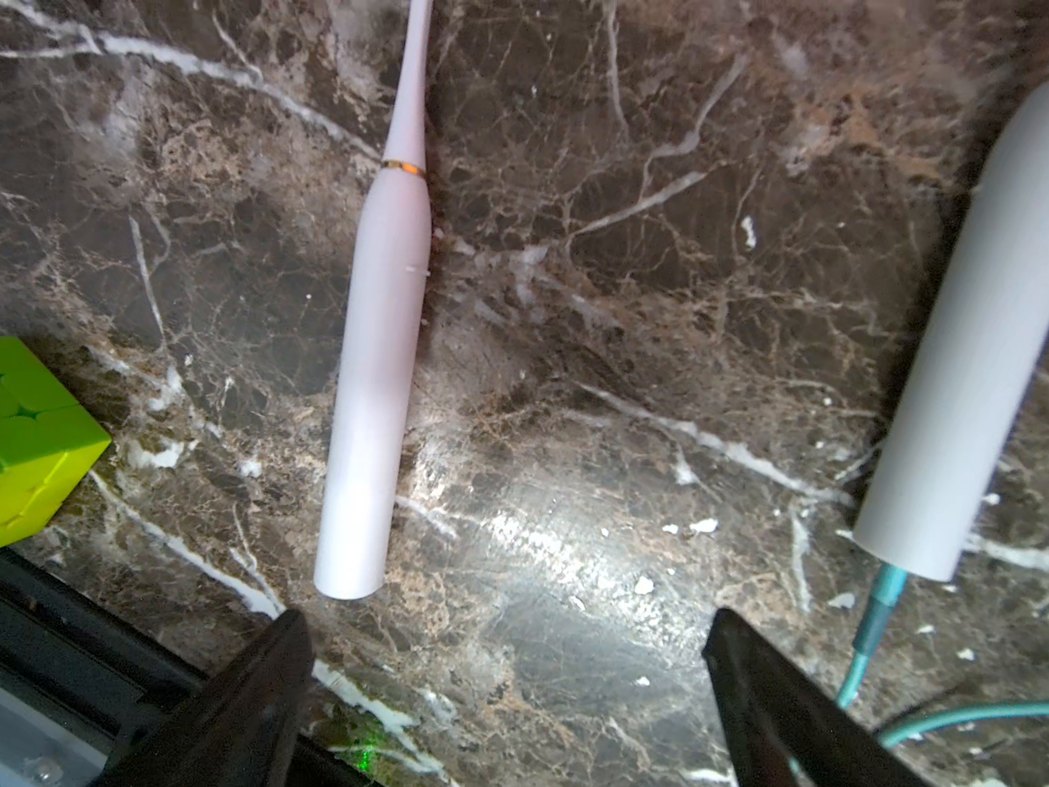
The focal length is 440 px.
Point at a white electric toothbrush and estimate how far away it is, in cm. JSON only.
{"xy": [395, 227], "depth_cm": 13.5}
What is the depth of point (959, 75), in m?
0.131
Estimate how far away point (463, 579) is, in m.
0.170
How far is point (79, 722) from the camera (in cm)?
19.8
